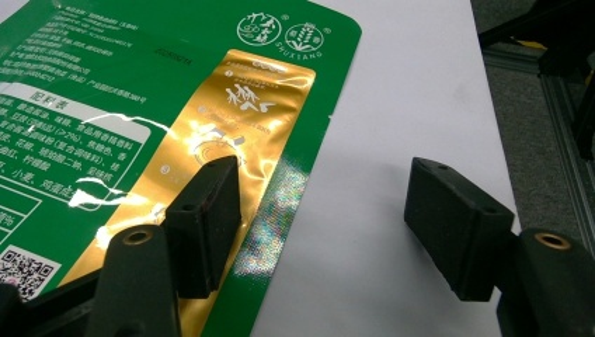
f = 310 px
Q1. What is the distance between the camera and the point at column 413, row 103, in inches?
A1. 5.8 in

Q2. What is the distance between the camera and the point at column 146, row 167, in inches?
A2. 4.7 in

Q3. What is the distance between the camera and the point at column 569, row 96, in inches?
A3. 39.6 in

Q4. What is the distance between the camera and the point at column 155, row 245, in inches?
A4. 2.4 in

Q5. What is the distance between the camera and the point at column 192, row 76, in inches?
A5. 5.7 in

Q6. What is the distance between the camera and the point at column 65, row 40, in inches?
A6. 5.8 in

